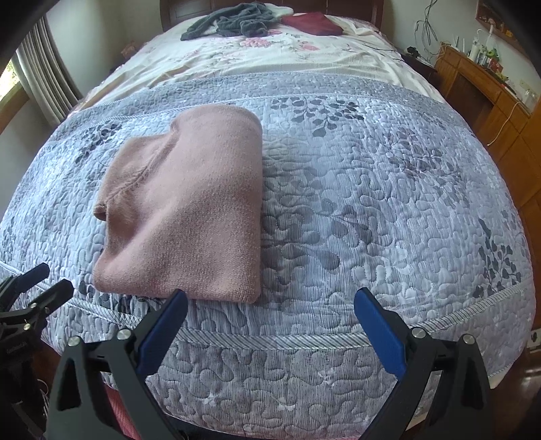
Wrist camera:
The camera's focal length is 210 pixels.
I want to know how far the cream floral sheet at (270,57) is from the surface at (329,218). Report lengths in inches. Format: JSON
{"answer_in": 27.2}
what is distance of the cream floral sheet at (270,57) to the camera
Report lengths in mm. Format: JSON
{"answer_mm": 558}
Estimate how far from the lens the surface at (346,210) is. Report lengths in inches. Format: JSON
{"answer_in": 9.8}
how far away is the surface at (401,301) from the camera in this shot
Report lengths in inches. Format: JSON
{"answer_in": 7.8}
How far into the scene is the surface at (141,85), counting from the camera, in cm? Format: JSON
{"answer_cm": 50.4}
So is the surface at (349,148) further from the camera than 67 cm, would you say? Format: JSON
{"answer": false}
